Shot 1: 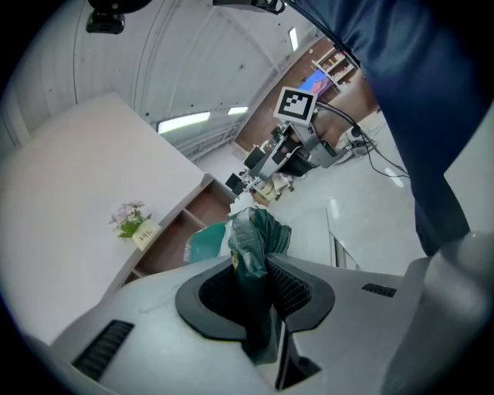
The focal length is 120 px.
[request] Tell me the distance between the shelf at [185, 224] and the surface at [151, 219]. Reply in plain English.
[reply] Measured point to point, the shelf at [185, 224] and the surface at [151, 219] are 6.8 inches apart.
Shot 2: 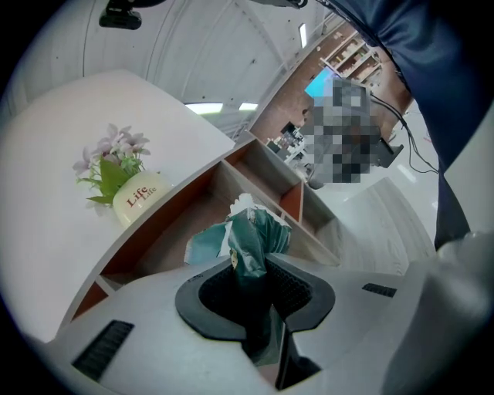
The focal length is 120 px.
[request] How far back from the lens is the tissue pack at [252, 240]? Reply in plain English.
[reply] The estimated depth of the tissue pack at [252, 240] from the camera is 4.1 inches.
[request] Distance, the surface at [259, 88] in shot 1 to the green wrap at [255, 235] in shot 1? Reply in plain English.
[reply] The distance separating the surface at [259, 88] in shot 1 and the green wrap at [255, 235] in shot 1 is roughly 206.4 inches.
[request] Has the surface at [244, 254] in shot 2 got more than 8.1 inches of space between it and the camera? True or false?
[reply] False
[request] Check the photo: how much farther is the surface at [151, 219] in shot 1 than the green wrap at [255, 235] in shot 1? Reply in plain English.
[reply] The distance from the camera to the surface at [151, 219] in shot 1 exceeds that to the green wrap at [255, 235] in shot 1 by 14.0 inches.
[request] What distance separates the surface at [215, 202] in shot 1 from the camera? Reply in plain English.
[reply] The camera sees the surface at [215, 202] in shot 1 at a depth of 28.9 inches.
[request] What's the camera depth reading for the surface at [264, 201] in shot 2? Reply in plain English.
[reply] Measured from the camera, the surface at [264, 201] in shot 2 is 11.9 inches away.
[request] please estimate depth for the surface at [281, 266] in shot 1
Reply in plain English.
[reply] In camera coordinates, the surface at [281, 266] in shot 1 has a depth of 3.2 inches.
